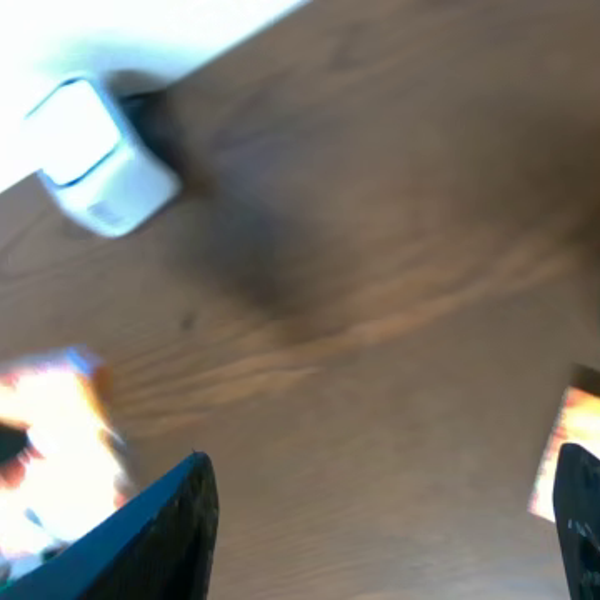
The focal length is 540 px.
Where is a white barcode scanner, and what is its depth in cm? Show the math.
Position in the image: (107, 180)
Endpoints: (43, 98), (142, 222)
Apparent span = √((142 − 43)² + (222 − 98)²) = 159 px
Physical span ≈ 13.7 cm
Distance = focal length × physical span / apparent span = 540 × 13.7 / 159 = 46.5 cm
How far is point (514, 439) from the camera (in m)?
0.34
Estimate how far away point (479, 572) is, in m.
0.32
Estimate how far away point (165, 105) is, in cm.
55.8
